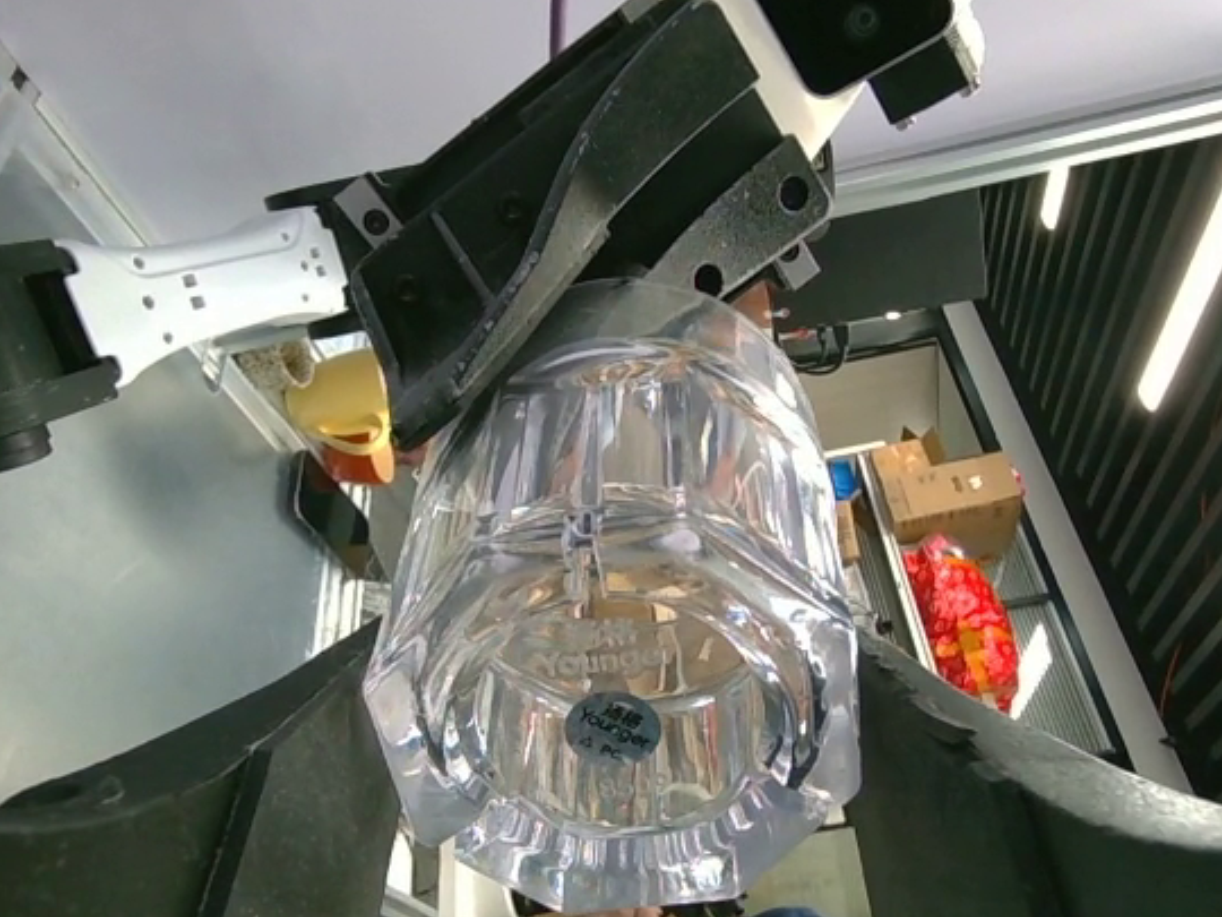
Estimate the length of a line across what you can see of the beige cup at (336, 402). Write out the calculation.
Actual span ≈ 8.9 cm
Opposite edges: (328, 361), (347, 454)
Apparent span = √((347 − 328)² + (454 − 361)²) = 95 px
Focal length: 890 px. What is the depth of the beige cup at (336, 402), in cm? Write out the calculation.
Depth = focal length × actual span ÷ apparent span = 890 × 8.9 ÷ 95 = 83.4 cm
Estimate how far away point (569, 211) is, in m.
0.17
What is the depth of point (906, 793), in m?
0.10
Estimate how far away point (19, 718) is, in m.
0.47
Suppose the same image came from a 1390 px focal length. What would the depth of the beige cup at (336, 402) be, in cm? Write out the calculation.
Depth = focal length × actual span ÷ apparent span = 1390 × 8.9 ÷ 95 = 130.2 cm
